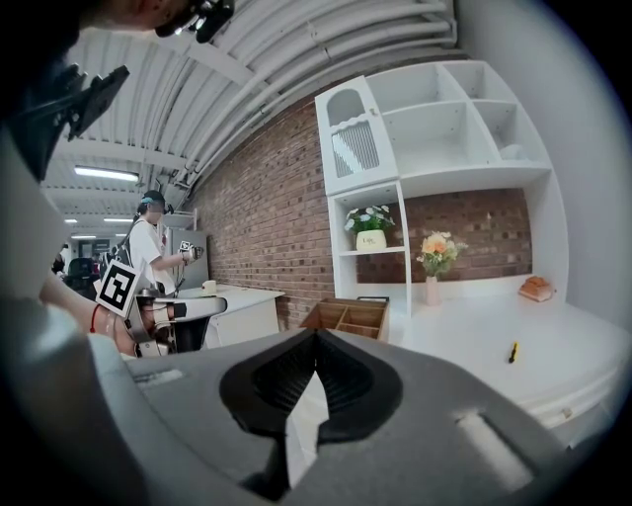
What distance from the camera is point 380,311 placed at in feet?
1.065

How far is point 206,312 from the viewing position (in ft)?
0.578

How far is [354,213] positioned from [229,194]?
172.6 centimetres

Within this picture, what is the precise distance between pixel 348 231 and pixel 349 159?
0.321 meters

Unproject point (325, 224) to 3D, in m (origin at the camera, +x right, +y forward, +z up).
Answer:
(0.056, 0.988, 0.189)

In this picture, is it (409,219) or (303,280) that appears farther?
(303,280)

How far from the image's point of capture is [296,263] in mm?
1116

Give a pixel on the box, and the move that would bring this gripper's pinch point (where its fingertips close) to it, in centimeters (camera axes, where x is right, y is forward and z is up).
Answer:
(349, 315), offset (9.0, 25.5, -10.9)

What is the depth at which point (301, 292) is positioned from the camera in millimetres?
1098

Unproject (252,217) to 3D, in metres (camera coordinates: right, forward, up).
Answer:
(-0.641, 1.382, 0.346)

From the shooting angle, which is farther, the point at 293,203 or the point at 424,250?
the point at 293,203

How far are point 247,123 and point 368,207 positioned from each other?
1.638 m

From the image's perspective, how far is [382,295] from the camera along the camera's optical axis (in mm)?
717

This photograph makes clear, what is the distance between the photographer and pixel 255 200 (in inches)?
53.62

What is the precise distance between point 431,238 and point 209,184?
2.912m

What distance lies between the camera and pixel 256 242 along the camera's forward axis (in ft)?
4.445

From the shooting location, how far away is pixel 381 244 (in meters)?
0.560

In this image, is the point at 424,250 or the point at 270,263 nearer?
the point at 424,250
